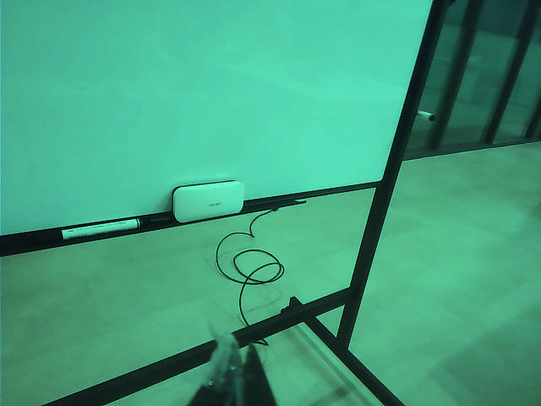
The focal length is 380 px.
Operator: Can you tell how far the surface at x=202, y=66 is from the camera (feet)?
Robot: 2 ft
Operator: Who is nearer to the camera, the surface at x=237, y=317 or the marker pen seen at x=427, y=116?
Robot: the marker pen seen at x=427, y=116
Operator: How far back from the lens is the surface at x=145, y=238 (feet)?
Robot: 6 ft
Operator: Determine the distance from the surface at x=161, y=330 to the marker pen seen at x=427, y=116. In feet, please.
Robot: 4 ft
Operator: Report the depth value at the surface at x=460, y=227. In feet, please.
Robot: 8 ft
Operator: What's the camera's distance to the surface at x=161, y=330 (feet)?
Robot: 4 ft
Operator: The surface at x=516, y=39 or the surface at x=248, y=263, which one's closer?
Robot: the surface at x=248, y=263
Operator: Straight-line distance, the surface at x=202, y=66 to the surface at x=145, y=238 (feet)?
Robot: 5 ft
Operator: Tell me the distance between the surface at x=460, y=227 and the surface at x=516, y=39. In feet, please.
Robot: 8 ft
